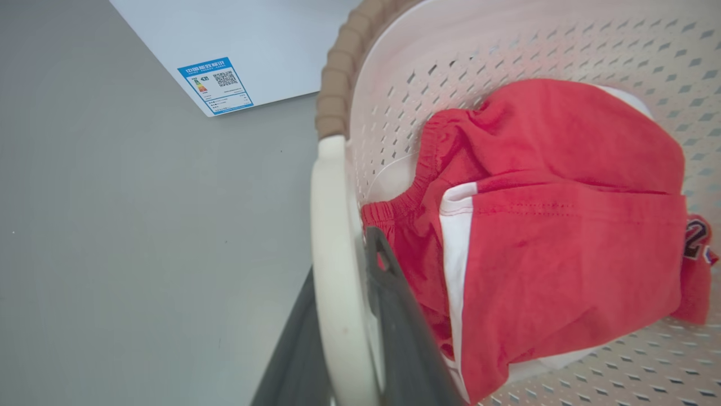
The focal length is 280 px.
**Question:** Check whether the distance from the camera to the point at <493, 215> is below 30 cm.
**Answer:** yes

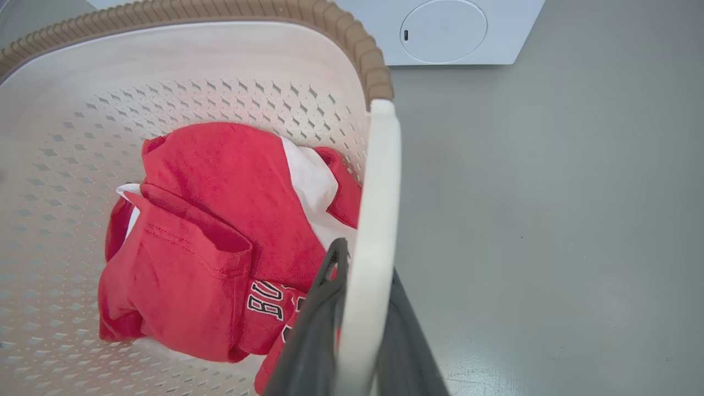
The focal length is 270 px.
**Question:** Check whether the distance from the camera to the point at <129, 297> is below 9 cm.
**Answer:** no

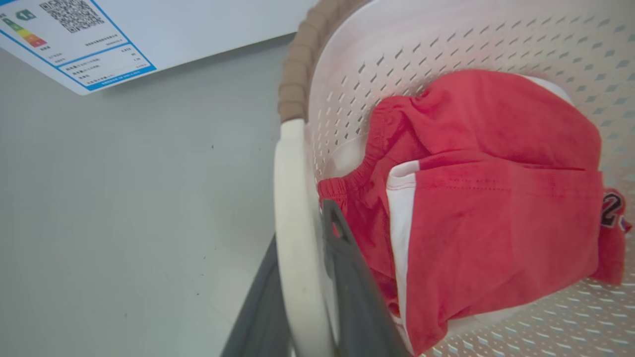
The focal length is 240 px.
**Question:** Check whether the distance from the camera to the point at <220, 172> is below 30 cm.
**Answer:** yes

